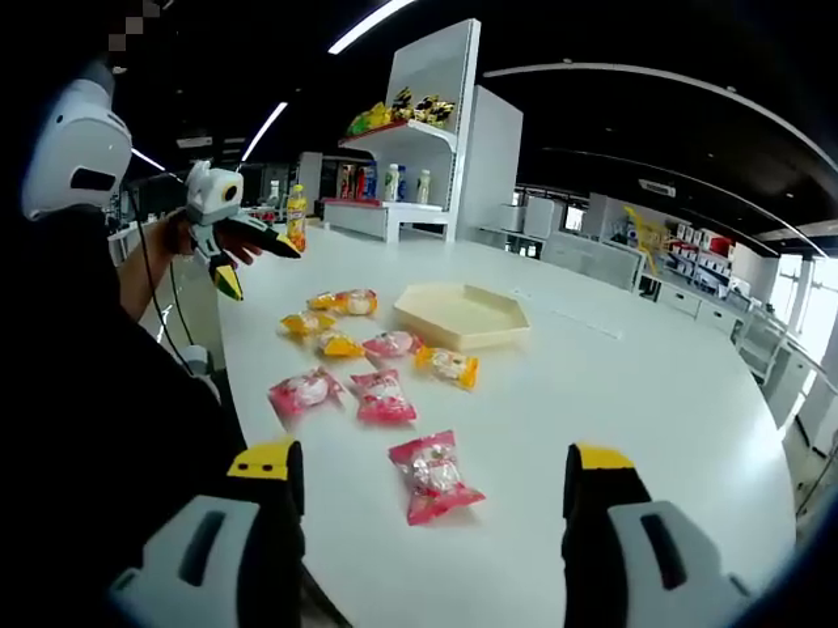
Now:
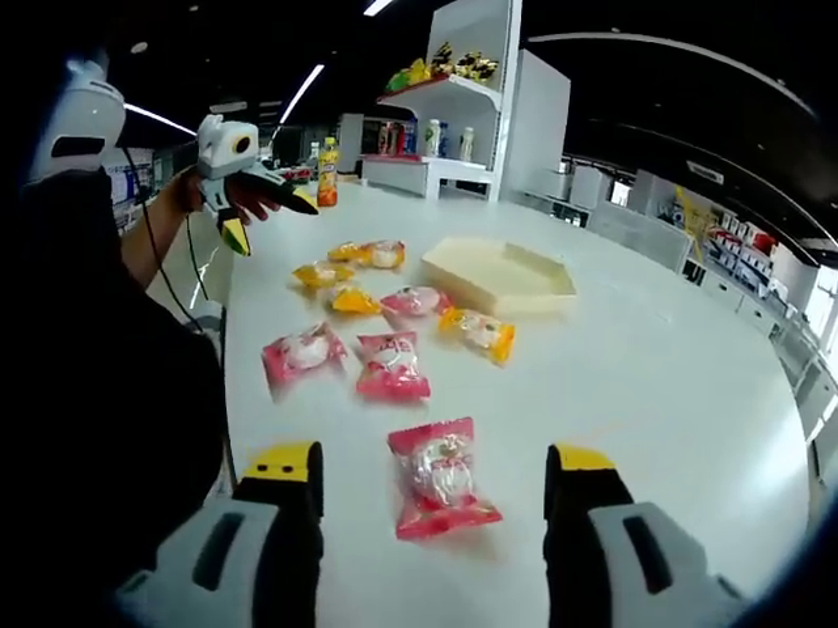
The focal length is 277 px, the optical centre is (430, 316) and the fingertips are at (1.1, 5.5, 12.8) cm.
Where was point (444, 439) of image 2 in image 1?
[433, 447]
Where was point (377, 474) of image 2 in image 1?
[383, 479]
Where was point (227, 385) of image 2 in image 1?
[241, 421]
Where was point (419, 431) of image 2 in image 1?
[412, 444]
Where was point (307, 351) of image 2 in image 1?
[311, 390]
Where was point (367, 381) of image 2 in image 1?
[365, 410]
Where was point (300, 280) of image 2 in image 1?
[288, 328]
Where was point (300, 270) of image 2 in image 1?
[287, 319]
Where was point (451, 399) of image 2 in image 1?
[432, 419]
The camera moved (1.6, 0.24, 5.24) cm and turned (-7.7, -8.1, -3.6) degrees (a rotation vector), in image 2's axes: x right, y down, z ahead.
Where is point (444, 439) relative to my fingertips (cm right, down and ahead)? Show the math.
In image 1: (433, 447)
Lens distortion: too large to triangulate
Depth ≈ 14.1 cm
Right of the camera ≈ 0.8 cm
Down from the camera ≈ 6.7 cm
Offset = (right, down, depth) - fingertips = (0.8, 6.7, 14.1) - (1.1, 5.5, 12.8) = (-0.3, 1.2, 1.3) cm
Is that point where the fingertips would close? maybe
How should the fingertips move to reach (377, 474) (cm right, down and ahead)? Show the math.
In image 1: (383, 479)
Lens distortion: too large to triangulate
Depth ≈ 13.3 cm
Right of the camera ≈ -2.9 cm
Down from the camera ≈ 8.7 cm
Offset = (right, down, depth) - fingertips = (-2.9, 8.7, 13.3) - (1.1, 5.5, 12.8) = (-4.0, 3.2, 0.5) cm
Is that point where the fingertips would close? no
